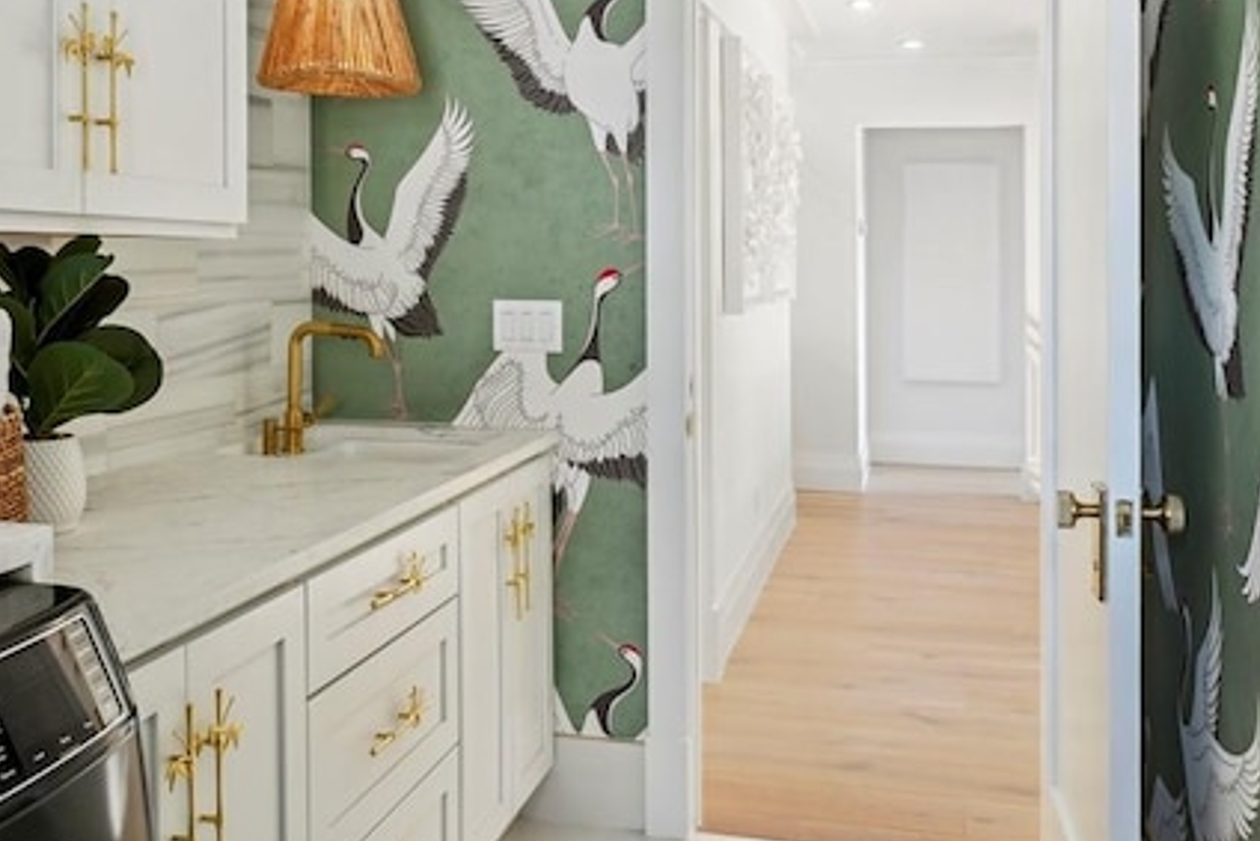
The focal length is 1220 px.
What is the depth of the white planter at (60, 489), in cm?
164.6
